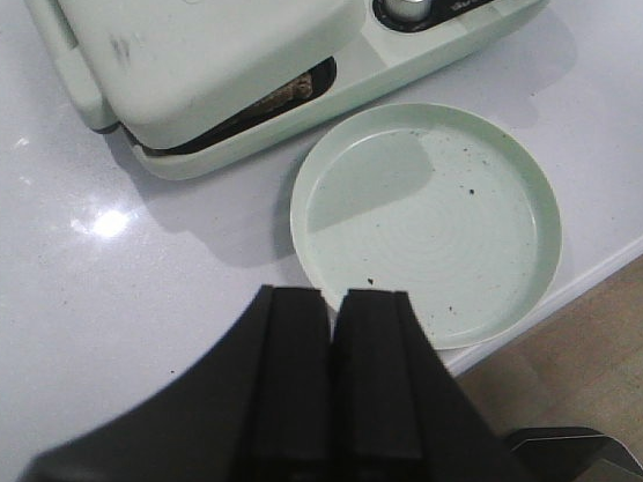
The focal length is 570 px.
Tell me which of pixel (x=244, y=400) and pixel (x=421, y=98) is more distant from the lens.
pixel (x=421, y=98)
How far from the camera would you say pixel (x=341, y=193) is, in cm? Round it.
about 41 centimeters
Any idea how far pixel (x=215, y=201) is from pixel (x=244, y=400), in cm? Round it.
about 34 centimeters
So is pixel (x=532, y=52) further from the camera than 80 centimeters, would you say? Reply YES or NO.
NO
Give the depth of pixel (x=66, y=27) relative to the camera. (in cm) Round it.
about 37 centimeters
